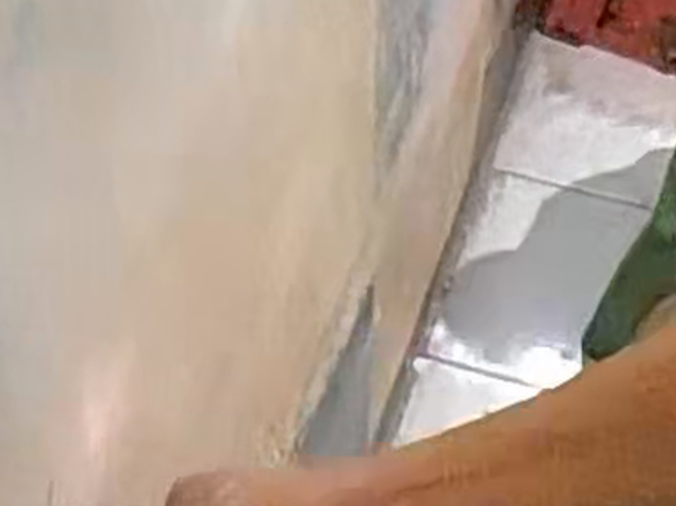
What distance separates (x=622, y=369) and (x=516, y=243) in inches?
44.02

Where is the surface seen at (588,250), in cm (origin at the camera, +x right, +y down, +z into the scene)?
(31.6, -0.3, 155.6)

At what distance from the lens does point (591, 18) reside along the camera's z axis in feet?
5.615

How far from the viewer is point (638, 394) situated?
1.421ft

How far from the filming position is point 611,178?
5.173ft

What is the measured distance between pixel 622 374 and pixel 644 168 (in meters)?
1.184

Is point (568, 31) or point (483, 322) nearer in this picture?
point (483, 322)

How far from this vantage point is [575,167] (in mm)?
1582

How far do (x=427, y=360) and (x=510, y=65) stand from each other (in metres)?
0.498

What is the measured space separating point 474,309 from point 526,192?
0.537 ft

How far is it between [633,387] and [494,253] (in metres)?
1.118

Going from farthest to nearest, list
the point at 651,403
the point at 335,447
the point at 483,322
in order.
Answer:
the point at 483,322 > the point at 335,447 > the point at 651,403

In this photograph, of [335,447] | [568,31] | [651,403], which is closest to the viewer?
[651,403]

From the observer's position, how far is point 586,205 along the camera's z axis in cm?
156.3

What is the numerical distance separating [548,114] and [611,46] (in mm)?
162

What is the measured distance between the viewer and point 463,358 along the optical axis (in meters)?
1.429

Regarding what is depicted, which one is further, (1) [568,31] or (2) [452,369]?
(1) [568,31]

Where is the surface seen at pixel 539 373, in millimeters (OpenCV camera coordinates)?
(235, 140, 1429)

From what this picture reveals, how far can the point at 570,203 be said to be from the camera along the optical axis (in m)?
1.562

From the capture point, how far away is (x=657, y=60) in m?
1.703

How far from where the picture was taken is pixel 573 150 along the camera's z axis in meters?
1.598

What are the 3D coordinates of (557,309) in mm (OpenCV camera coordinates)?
(276, 72, 1548)

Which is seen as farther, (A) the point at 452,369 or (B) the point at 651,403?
(A) the point at 452,369
